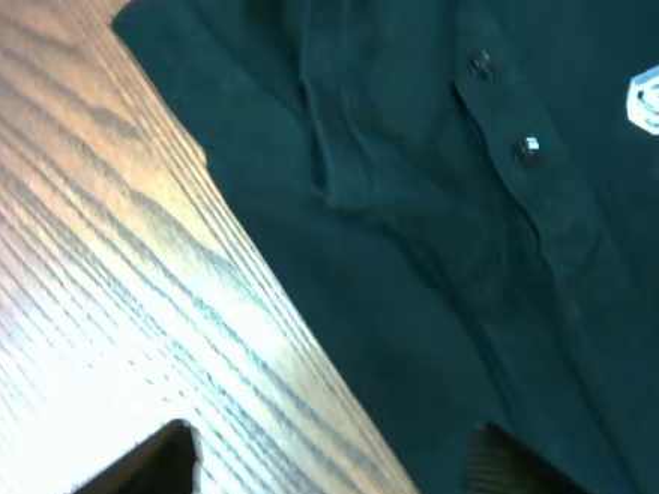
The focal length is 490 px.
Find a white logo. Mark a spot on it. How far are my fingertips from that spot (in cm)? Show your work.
Where the fingertips would meet: pixel (329, 447), depth ≈ 9.5 cm
White logo: pixel (656, 102), depth ≈ 19.0 cm
Forward = object depth - fingertip depth = 19.0 - 9.5 = 9.5 cm
Right of the fingertips ≈ 12.8 cm
Down from the fingertips ≈ -10.0 cm
Total distance = √(forward² + right² + down²) = √(9.5² + 12.8² + (-10.0)²) = 18.8 cm
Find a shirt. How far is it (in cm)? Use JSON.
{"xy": [512, 174], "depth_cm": 19.4}
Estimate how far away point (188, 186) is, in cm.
21.1
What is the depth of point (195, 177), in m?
0.211
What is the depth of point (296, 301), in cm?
20.5
